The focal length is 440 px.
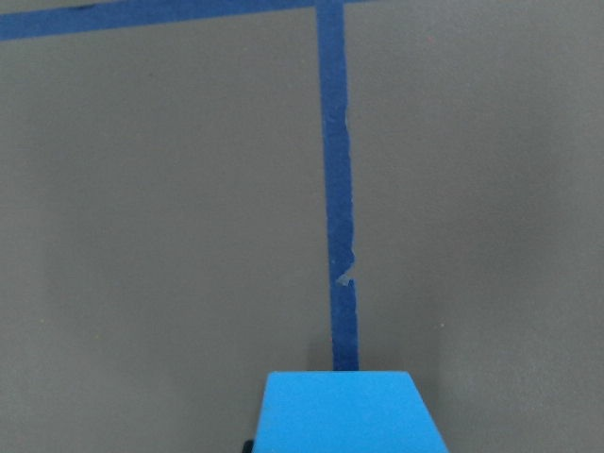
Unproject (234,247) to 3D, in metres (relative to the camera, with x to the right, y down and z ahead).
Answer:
(-0.026, 0.009, 0.169)

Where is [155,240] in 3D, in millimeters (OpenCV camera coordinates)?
(-58, 6, 173)

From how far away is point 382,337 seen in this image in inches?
6.55

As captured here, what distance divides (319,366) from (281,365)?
0.049ft

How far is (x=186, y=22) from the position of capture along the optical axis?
0.164 meters

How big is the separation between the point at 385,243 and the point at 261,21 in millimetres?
95

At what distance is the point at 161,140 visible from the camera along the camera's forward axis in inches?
6.65

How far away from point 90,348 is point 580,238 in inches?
7.66

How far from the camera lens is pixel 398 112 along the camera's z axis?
0.159 m

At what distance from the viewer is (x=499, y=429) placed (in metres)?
0.164

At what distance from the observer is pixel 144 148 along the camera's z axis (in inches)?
6.69

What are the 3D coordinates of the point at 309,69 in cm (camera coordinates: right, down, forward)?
(0.3, -5.8, 16.1)

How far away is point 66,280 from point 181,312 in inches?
1.97

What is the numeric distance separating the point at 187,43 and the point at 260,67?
0.030 metres

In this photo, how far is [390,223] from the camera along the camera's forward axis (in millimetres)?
163

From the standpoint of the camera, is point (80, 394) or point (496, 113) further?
point (80, 394)

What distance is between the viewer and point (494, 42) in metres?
0.154

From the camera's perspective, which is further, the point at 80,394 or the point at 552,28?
the point at 80,394

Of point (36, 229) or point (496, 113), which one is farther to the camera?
point (36, 229)

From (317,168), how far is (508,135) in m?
0.069

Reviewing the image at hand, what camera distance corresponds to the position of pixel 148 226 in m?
0.172
